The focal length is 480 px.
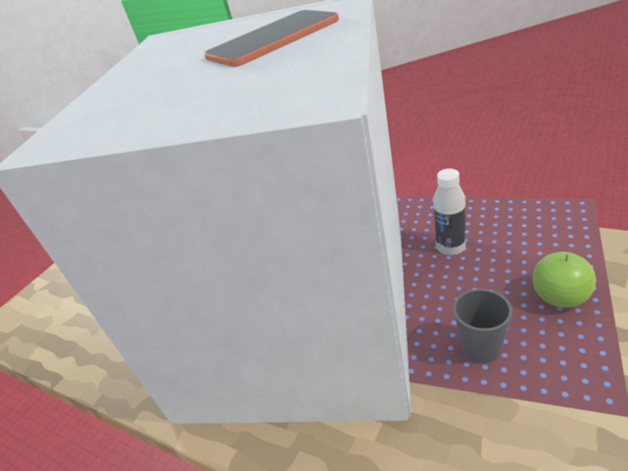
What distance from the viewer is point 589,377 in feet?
1.82

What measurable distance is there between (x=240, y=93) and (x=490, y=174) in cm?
216.4

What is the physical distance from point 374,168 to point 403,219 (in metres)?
0.51

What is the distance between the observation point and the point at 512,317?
0.64 metres

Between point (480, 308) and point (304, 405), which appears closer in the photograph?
point (304, 405)

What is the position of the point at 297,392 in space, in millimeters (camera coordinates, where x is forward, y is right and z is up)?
(545, -18, -178)

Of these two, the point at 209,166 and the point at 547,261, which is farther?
the point at 547,261

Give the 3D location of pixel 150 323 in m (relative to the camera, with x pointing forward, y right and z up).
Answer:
(0.492, -0.168, -0.090)

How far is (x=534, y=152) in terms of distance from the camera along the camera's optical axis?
242.8cm

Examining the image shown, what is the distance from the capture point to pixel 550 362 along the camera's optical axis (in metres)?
0.58

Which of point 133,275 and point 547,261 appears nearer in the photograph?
point 133,275

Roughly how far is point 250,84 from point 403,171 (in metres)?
2.19

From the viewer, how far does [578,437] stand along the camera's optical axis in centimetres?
50.6

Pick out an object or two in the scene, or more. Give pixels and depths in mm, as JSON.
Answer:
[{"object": "bottle", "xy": [450, 213], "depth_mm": 708}, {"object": "phone", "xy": [270, 37], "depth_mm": 500}, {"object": "cup", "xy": [483, 316], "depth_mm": 610}]

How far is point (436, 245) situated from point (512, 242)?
0.384ft

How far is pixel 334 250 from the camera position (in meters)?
0.40

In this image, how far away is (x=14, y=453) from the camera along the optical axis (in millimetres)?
1657

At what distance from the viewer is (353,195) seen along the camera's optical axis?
1.202 ft
